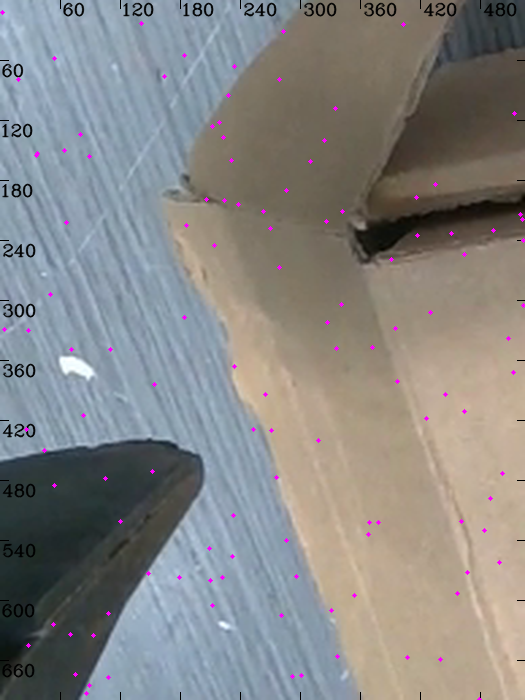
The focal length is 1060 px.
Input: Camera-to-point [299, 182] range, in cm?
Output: roughly 13.9 centimetres
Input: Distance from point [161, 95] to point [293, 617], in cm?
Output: roughly 13.5 centimetres
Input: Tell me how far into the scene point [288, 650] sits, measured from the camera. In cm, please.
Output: roughly 27.9 centimetres
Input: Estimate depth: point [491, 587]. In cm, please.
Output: roughly 14.7 centimetres
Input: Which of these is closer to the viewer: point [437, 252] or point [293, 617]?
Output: point [437, 252]
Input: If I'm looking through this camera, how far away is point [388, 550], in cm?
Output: roughly 16.5 centimetres
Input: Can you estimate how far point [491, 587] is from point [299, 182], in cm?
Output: roughly 6.1 centimetres
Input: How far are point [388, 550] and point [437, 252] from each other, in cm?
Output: roughly 5.9 centimetres
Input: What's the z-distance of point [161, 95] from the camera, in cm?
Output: roughly 20.9 centimetres
